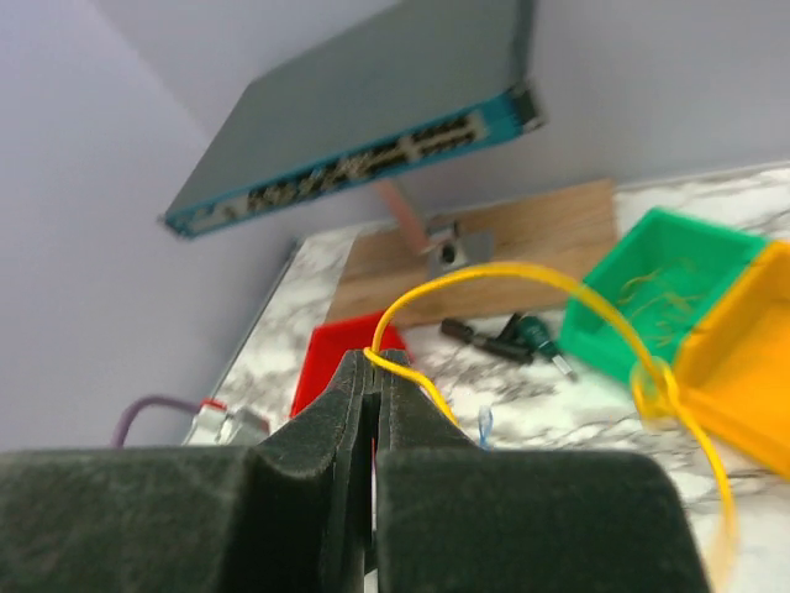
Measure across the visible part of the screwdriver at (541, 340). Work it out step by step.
Real size ≈ 9.0 cm
Endpoints: (520, 319), (577, 376)
Apparent size = √((577 − 520)² + (376 − 319)²) = 81 px
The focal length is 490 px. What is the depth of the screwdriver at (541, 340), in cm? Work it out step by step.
Depth = focal length × real size ÷ apparent size = 490 × 9.0 ÷ 81 = 54.4 cm
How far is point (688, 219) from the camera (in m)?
0.500
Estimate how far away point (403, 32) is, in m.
0.534
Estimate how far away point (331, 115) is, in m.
0.504
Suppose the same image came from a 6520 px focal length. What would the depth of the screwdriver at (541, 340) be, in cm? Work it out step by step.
Depth = focal length × real size ÷ apparent size = 6520 × 9.0 ÷ 81 = 724.4 cm
